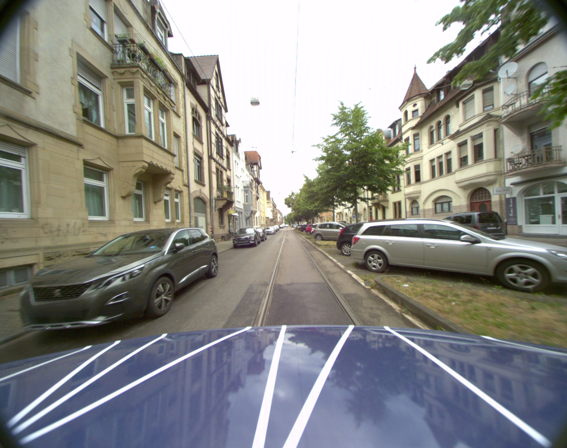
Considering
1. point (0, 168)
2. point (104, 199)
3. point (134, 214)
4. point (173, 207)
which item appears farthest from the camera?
point (173, 207)

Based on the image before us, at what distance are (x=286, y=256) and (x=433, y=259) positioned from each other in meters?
6.57

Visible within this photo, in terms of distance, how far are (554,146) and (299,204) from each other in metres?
32.4

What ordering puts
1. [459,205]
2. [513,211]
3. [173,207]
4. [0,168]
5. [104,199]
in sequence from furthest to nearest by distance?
[459,205] > [513,211] > [173,207] > [104,199] > [0,168]

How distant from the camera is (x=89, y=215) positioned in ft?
24.7

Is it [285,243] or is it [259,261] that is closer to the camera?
[259,261]

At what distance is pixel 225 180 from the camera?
21.7 meters

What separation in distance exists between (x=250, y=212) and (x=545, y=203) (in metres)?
29.7

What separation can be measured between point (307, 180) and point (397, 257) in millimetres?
14420

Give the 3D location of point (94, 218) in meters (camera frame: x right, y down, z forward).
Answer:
(-7.37, -0.30, 7.71)

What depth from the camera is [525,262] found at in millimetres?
3704

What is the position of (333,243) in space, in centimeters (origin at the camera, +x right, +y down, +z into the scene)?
(335, 118, 1348)

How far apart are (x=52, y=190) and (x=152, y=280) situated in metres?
5.59

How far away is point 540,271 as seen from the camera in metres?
3.65

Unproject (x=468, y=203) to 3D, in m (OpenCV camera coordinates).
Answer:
(15.24, -1.84, 16.47)

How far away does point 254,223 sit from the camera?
41237 millimetres

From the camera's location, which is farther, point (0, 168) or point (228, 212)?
point (228, 212)

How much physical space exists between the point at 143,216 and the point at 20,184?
14.7 ft

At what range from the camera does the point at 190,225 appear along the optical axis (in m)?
13.9

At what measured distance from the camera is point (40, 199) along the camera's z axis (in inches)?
220

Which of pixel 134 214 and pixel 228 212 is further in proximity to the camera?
pixel 228 212

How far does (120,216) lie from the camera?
325 inches

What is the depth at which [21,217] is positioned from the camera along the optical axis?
5.39 metres
